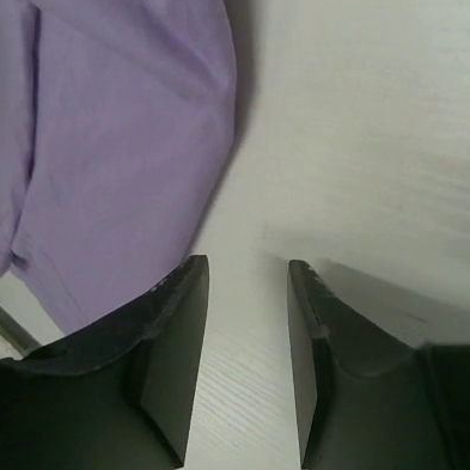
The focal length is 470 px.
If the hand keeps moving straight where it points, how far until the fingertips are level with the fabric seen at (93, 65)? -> About 4 inches.
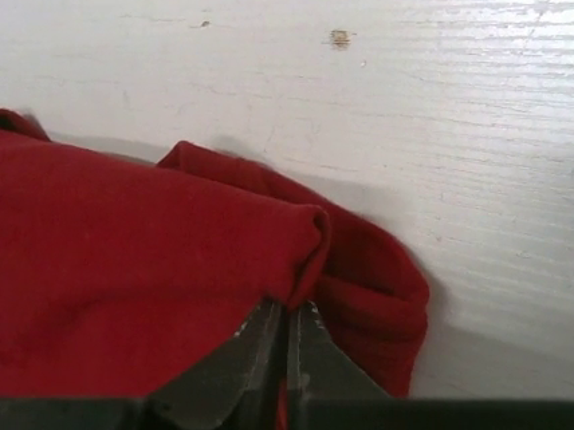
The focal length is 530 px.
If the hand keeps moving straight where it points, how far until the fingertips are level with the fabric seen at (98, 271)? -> About 2 inches.
